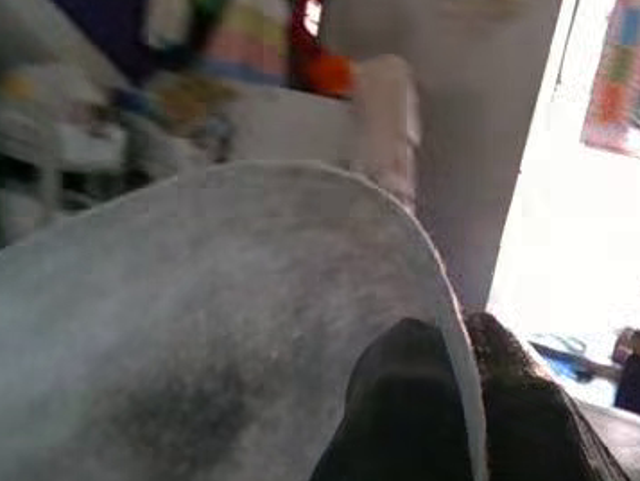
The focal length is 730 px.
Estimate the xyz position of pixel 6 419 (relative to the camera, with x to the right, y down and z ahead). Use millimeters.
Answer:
(-59, 34, 141)

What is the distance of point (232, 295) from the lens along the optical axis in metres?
0.129

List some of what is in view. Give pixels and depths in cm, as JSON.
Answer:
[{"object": "whitish sheet", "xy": [108, 465], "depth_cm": 13.5}]

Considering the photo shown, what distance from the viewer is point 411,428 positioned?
62mm

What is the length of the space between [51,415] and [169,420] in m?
0.024

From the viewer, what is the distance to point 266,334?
12.5 centimetres

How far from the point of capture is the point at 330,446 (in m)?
0.066

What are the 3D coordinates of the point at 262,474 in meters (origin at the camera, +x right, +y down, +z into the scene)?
(-0.010, 0.040, 0.123)

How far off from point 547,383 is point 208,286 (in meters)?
0.074

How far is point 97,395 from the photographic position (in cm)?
13.8

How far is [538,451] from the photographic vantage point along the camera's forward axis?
2.45 inches

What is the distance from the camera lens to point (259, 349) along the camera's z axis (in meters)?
0.125

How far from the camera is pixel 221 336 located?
0.426 ft
